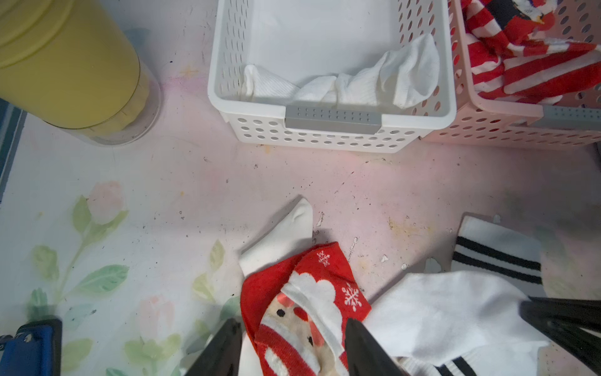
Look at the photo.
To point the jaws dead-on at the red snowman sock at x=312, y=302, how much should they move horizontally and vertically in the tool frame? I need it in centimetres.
right by 1.7 centimetres, down by 7.3 centimetres
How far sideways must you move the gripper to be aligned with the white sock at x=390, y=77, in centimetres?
right by 10.3 centimetres
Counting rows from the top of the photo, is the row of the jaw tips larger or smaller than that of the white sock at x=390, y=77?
larger
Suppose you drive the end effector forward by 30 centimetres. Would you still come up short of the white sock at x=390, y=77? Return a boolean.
false
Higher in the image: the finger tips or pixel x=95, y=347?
the finger tips
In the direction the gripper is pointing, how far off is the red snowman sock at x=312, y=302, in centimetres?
6.8 centimetres
